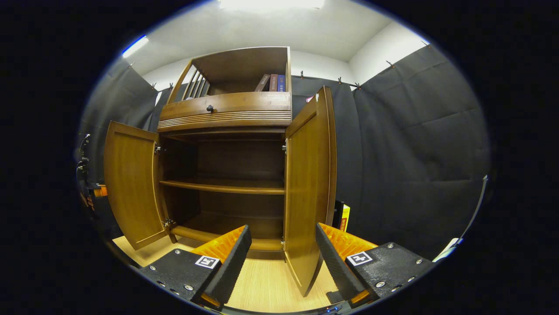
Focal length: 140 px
At what distance from the camera does the surface at (168,113) appear? Give it in centimeters. Format: JSON
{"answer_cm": 43.3}
is there a bare shelf here
Format: JSON
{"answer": true}
